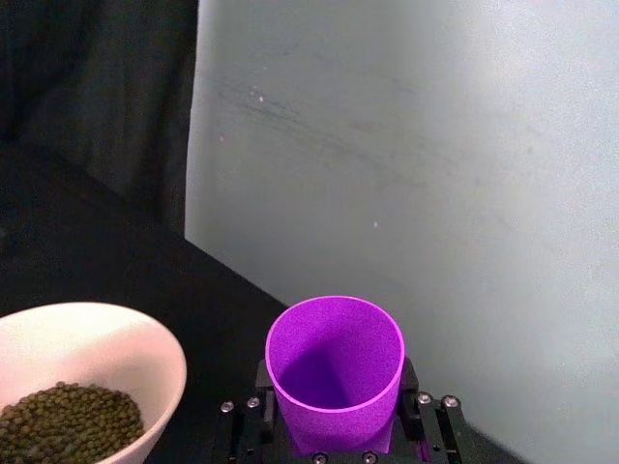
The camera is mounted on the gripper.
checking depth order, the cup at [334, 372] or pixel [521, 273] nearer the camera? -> The cup at [334, 372].
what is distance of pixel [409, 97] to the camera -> 62.6 cm.
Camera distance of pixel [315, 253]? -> 79.2 cm.
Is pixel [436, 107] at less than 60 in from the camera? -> Yes.
